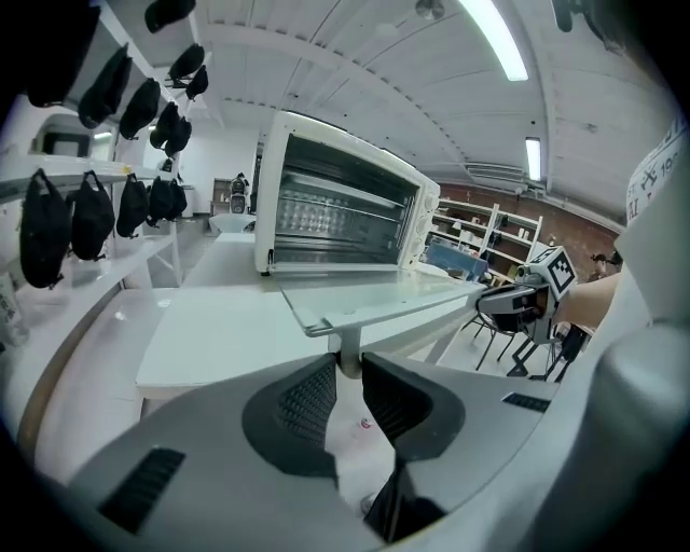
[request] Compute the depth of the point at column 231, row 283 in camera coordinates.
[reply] Relative to the camera, the point at column 231, row 283 sits at a depth of 245 mm.
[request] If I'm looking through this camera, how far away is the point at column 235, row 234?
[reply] In this image, the depth of the point at column 235, row 234 is roughly 530 mm.
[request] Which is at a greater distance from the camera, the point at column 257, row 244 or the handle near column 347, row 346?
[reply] Depth comparison of the point at column 257, row 244 and the handle near column 347, row 346: the farther is the point at column 257, row 244.
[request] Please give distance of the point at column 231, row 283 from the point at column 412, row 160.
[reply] distance from the point at column 231, row 283 to the point at column 412, row 160 is roughly 5275 mm
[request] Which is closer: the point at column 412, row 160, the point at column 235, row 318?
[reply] When the point at column 412, row 160 and the point at column 235, row 318 are compared by distance to the camera, the closer is the point at column 235, row 318.
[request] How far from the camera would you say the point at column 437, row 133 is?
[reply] The camera is separated from the point at column 437, row 133 by 2220 mm.
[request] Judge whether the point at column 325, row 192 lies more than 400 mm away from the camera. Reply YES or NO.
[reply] NO
